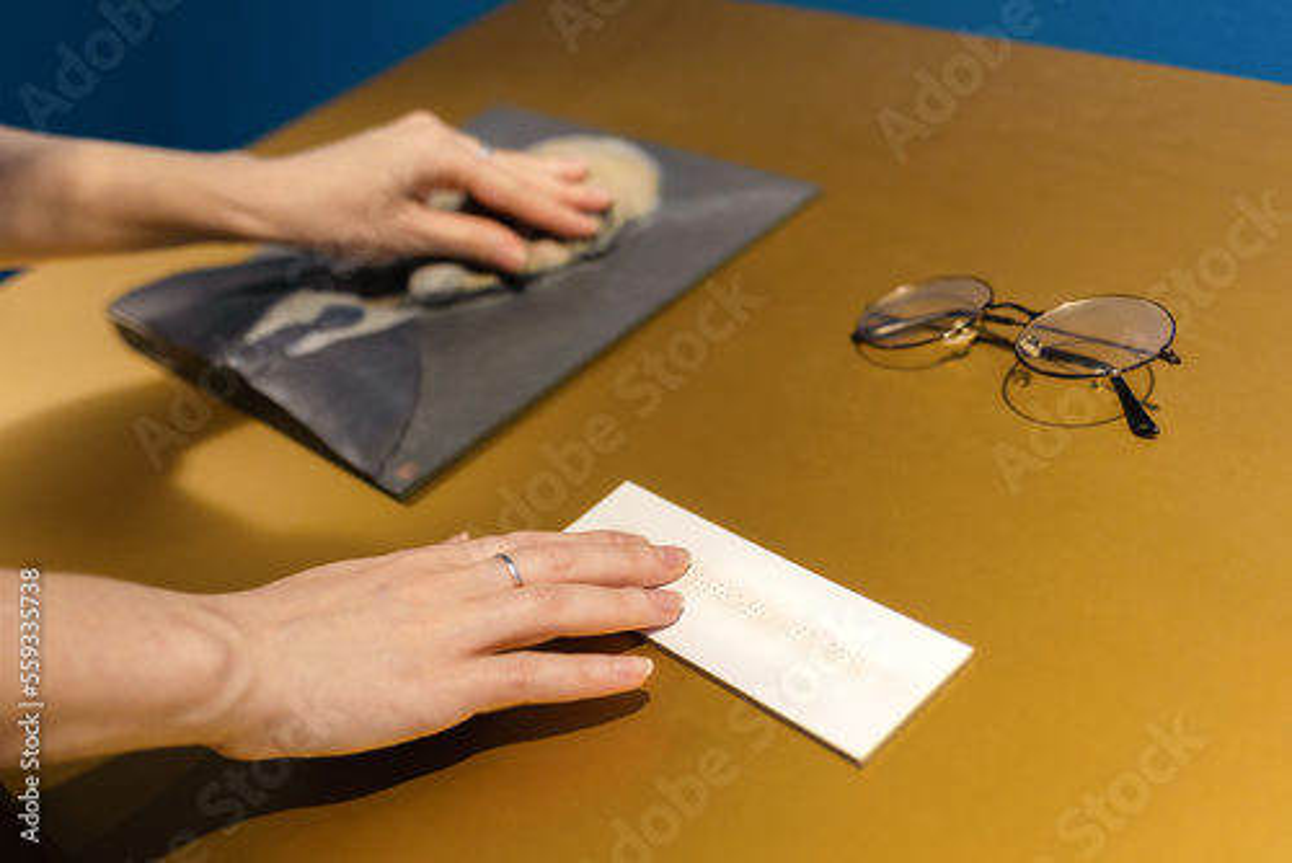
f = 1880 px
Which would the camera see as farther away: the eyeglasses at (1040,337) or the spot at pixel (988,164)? spot at pixel (988,164)
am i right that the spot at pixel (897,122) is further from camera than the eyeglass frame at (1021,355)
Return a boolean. True
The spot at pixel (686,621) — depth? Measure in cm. 72
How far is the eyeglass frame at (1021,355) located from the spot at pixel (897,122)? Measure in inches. 9
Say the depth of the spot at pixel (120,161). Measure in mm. 913
